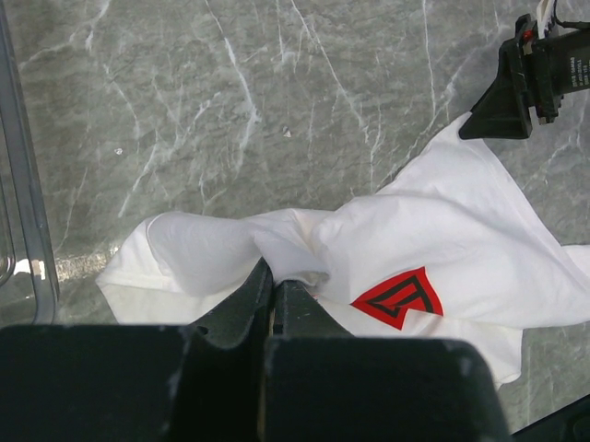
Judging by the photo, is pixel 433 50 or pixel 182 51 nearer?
pixel 182 51

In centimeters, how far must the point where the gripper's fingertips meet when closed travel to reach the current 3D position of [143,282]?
21.6

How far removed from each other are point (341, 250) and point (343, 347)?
0.323 m

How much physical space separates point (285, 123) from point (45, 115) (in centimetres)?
24.0

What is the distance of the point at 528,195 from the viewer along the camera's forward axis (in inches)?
18.81

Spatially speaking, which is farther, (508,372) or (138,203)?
(508,372)

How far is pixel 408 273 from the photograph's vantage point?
380mm

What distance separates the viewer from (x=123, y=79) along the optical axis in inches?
14.59

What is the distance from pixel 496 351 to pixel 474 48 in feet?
1.306

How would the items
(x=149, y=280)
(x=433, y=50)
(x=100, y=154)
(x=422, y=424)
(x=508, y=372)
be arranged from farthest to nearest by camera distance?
(x=433, y=50)
(x=508, y=372)
(x=100, y=154)
(x=149, y=280)
(x=422, y=424)

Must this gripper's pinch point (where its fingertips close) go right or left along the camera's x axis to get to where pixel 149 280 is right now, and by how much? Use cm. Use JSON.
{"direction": "left", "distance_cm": 12.2}

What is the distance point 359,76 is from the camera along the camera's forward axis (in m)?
0.439

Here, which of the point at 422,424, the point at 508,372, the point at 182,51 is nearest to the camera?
the point at 422,424

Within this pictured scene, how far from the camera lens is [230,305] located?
9.4 cm

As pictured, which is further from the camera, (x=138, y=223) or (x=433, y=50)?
(x=433, y=50)

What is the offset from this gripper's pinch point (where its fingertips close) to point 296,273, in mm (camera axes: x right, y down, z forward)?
(7, 0, -21)

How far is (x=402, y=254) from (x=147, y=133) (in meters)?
0.291

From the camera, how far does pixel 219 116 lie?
15.37 inches

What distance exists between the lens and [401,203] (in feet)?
1.258

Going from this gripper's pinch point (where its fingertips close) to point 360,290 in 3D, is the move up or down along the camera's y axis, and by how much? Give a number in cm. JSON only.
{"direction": "down", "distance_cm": 5.1}

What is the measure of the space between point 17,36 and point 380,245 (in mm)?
414

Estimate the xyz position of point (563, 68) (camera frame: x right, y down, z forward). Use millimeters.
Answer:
(258, -148, 341)

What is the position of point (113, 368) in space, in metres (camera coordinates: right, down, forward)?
(-0.016, 0.013, 0.032)

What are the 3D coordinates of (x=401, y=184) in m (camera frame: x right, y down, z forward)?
(0.128, -0.046, 0.428)

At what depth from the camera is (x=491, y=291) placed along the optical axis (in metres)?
0.401

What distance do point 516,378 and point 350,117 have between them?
37.6cm

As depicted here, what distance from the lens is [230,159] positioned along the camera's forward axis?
388 millimetres
